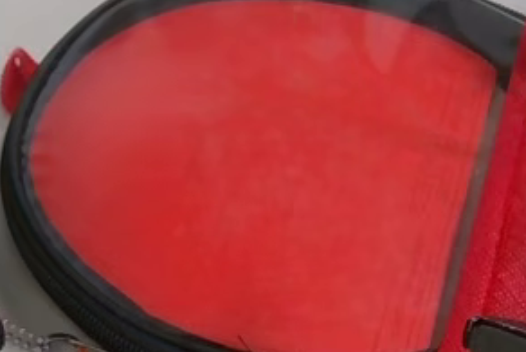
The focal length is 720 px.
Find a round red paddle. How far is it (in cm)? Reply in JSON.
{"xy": [269, 168], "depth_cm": 23.1}
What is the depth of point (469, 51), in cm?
25.2
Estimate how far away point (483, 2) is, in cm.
25.2
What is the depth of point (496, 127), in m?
0.236
